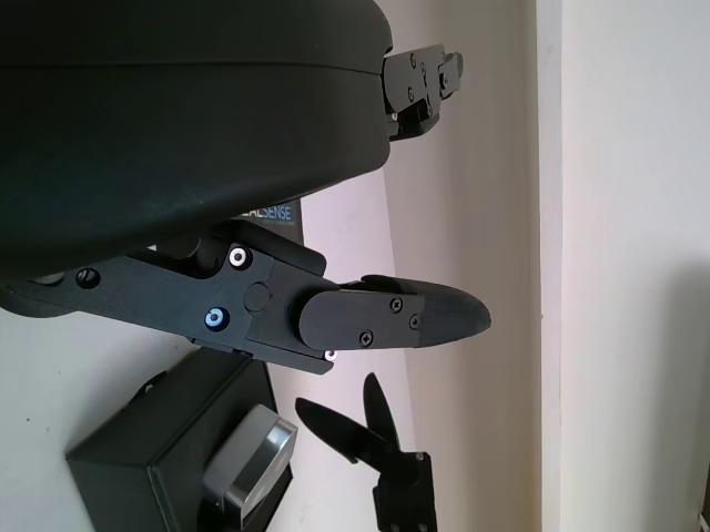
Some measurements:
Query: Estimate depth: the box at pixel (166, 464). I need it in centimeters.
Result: 14.0 cm
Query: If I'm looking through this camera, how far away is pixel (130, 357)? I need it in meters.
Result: 0.176 m
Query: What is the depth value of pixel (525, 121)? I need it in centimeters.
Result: 43.3 cm
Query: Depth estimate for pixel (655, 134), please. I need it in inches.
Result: 15.8 in
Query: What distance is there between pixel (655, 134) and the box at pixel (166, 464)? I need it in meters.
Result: 0.466 m
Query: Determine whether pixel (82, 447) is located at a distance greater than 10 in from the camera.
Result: nope
